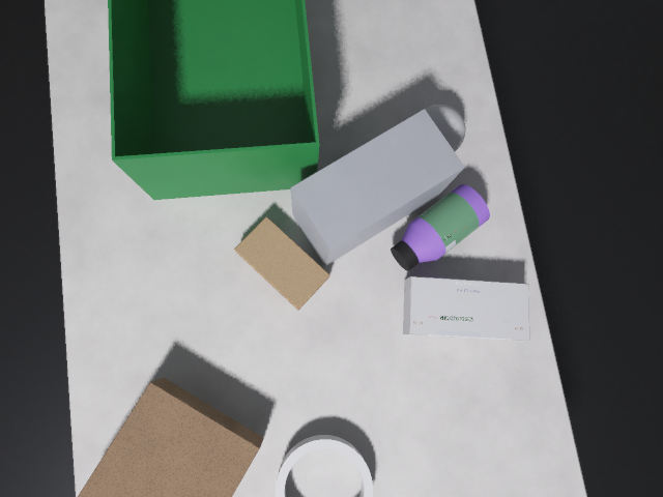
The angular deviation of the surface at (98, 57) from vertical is 90 deg.
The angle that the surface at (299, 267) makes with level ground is 0 deg.
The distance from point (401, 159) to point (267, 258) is 17 centimetres.
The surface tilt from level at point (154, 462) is 0 deg.
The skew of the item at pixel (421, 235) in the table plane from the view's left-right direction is 38 deg.
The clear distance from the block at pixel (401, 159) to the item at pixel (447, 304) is 6 centimetres.
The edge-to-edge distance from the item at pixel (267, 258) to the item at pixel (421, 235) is 7 centimetres.
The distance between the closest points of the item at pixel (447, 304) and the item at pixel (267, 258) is 8 centimetres.
